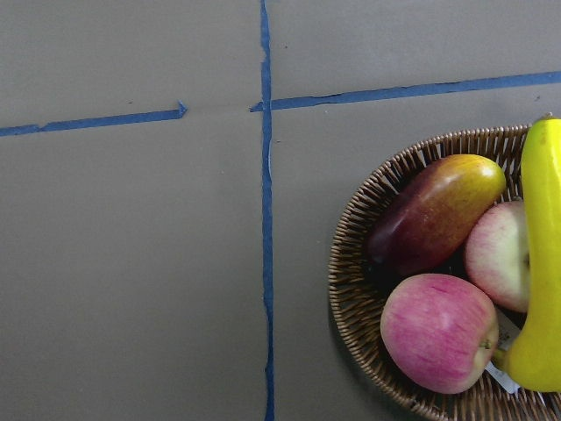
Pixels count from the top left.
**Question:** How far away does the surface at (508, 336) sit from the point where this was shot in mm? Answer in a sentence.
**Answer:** The surface at (508, 336) sits about 295 mm away.

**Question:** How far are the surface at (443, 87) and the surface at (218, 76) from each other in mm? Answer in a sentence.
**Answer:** They're about 220 mm apart.

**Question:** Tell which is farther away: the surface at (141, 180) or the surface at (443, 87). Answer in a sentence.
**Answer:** It would be the surface at (141, 180).

